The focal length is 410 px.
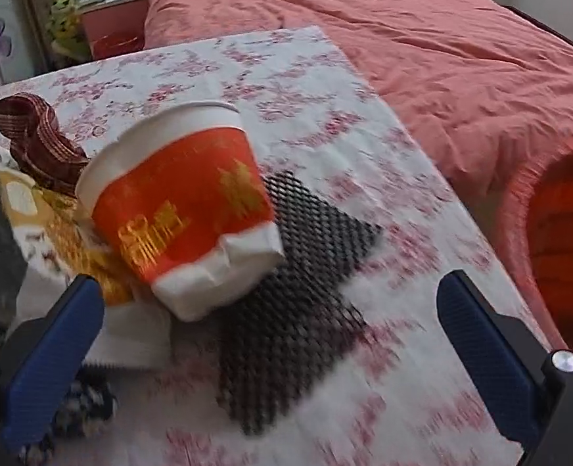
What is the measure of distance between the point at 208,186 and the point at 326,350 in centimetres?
9.1

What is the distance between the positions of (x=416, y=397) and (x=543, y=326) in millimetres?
85

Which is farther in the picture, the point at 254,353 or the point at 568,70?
the point at 568,70

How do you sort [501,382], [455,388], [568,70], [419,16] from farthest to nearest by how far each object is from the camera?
[419,16] → [568,70] → [455,388] → [501,382]

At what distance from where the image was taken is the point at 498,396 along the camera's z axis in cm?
7.8

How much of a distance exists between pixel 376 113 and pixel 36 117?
0.25m

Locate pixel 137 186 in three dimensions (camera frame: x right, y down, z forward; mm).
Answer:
(-66, -19, 170)

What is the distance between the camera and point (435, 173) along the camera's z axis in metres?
0.26

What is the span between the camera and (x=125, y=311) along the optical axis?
15.4cm

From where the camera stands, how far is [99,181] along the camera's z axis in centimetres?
17.2

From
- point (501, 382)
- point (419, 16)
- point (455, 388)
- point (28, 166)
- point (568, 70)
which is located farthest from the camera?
point (419, 16)

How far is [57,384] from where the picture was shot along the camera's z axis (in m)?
0.08

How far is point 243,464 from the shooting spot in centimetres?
15.0

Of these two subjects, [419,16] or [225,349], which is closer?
[225,349]

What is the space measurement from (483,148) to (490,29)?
744 mm

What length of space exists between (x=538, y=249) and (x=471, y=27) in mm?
1092

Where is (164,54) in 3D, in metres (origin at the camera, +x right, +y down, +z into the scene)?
(-0.144, -0.207, 0.426)

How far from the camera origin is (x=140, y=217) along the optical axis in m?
0.17

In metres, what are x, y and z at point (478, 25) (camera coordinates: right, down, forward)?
(0.668, -0.679, 1.134)

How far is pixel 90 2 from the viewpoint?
167.2cm

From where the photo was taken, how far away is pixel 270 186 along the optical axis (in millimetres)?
248

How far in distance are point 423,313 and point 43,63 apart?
2694 mm

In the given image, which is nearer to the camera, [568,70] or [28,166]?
[28,166]
